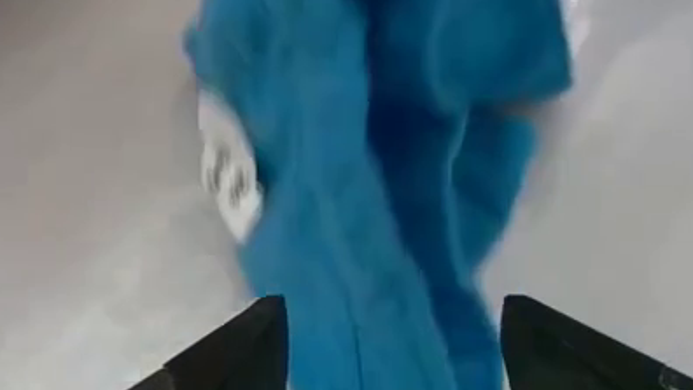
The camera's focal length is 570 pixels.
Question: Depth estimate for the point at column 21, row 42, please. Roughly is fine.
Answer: 33 centimeters

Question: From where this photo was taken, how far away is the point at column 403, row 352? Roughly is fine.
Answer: 17 centimeters

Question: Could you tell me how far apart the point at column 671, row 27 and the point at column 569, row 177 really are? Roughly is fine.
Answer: 16 centimeters

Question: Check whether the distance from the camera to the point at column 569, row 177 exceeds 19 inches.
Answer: no

